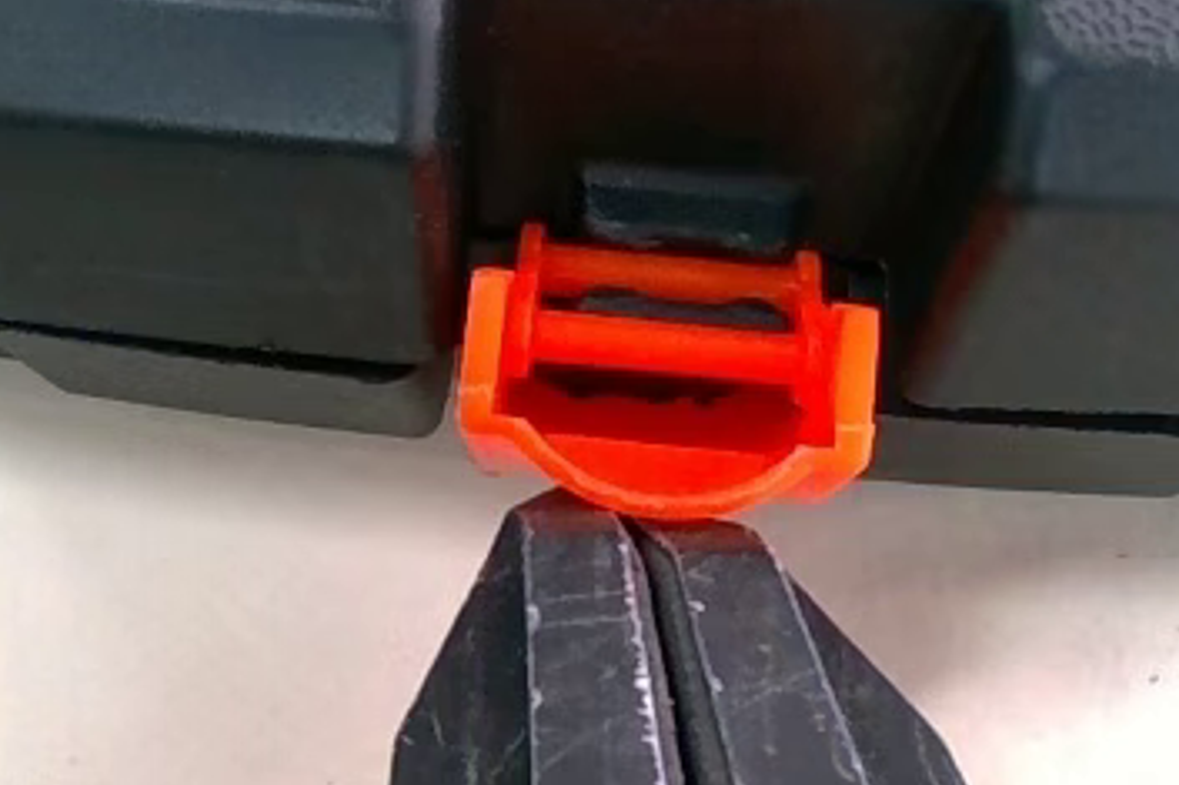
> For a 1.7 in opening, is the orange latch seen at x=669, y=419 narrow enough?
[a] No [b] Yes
b
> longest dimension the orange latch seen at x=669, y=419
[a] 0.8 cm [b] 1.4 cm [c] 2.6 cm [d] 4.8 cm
c
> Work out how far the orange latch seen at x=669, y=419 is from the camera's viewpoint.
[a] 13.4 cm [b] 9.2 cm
b
